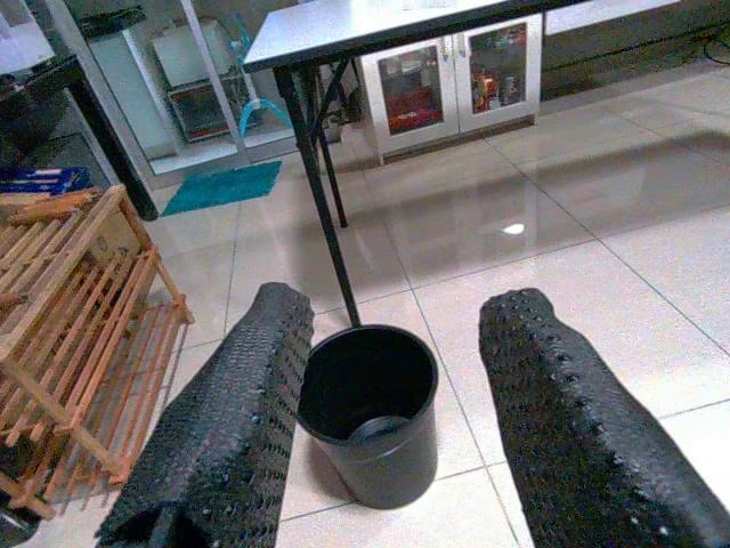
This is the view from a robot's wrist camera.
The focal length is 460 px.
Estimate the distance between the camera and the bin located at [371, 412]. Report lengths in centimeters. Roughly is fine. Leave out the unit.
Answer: 97
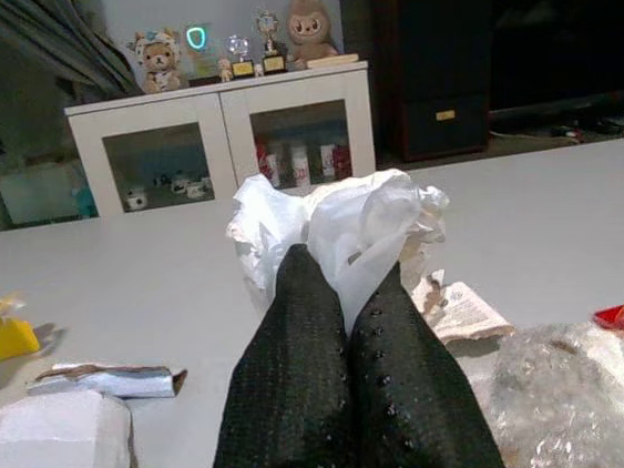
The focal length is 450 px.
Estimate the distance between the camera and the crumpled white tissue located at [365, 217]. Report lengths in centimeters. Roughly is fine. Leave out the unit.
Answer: 9
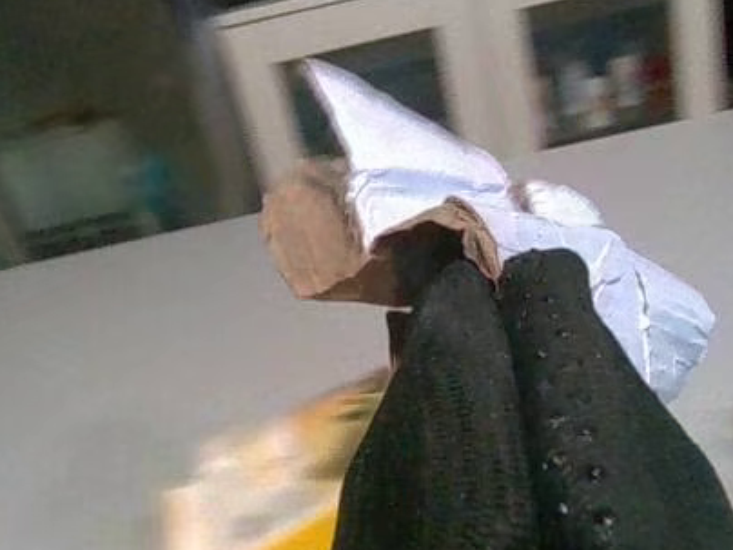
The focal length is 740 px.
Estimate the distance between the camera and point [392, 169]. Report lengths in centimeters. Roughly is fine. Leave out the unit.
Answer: 14
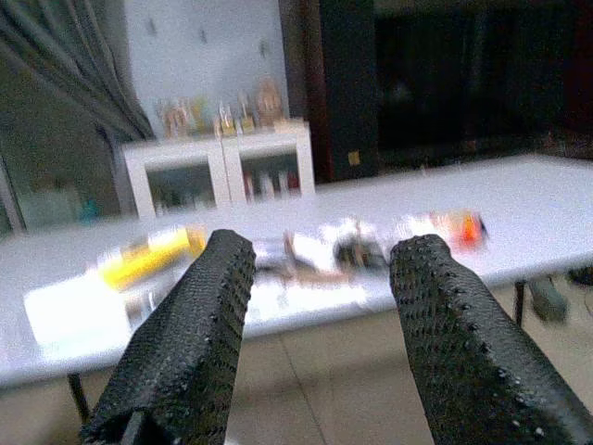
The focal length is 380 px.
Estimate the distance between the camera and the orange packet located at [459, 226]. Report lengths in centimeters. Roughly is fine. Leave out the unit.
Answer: 63
